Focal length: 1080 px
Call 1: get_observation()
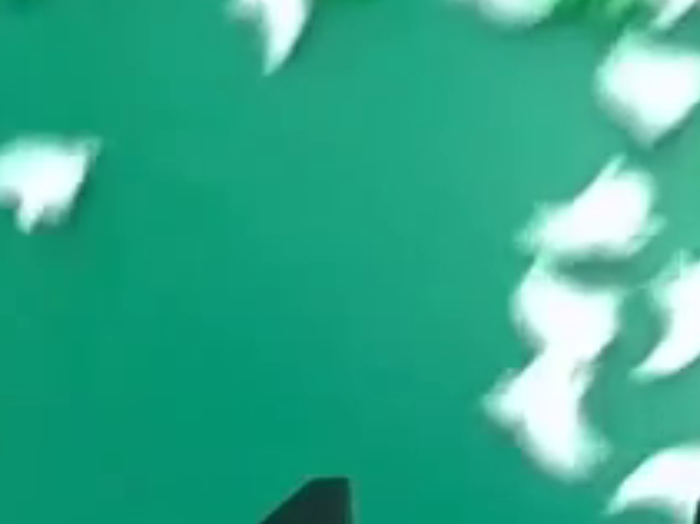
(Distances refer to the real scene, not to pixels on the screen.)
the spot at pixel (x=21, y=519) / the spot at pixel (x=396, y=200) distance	14.1cm
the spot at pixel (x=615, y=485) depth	27.9cm
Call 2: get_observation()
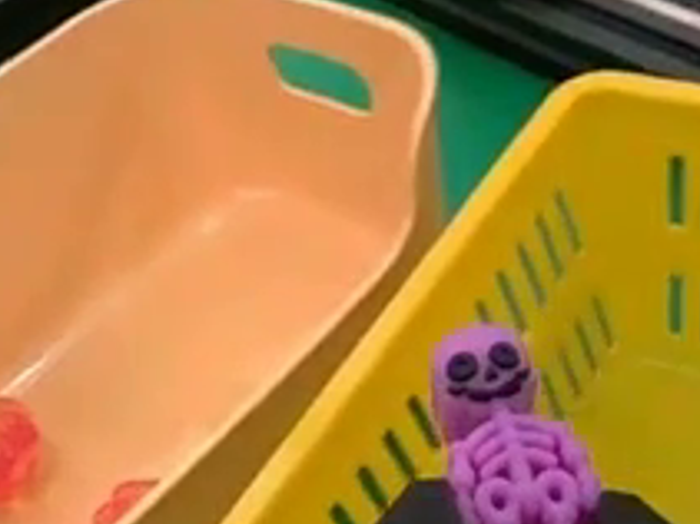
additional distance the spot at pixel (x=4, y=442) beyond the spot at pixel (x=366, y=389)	7.5cm
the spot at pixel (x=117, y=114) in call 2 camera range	26.2cm
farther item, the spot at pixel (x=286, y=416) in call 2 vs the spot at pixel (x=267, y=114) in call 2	The spot at pixel (x=267, y=114) in call 2
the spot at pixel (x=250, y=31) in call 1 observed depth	33.5cm
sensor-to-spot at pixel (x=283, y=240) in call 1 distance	31.5cm
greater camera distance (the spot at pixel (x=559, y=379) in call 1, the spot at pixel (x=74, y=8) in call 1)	The spot at pixel (x=74, y=8) in call 1
